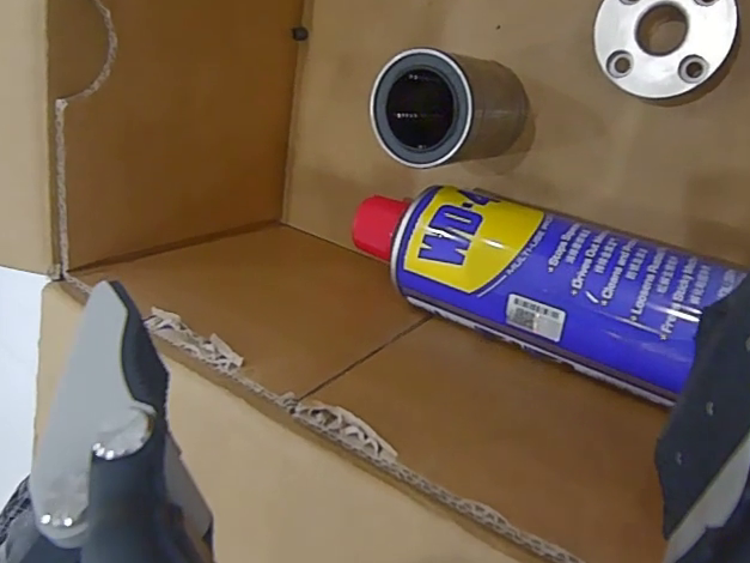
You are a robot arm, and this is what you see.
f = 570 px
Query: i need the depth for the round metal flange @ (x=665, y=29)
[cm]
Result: 25.4 cm
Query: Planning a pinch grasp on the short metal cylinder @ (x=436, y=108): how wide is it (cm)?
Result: 4.6 cm
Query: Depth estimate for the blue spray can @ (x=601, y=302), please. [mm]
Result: 237 mm
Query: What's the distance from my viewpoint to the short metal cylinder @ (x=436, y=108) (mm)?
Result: 276 mm
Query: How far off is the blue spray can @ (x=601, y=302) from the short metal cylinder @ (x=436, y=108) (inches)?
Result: 4.7 in
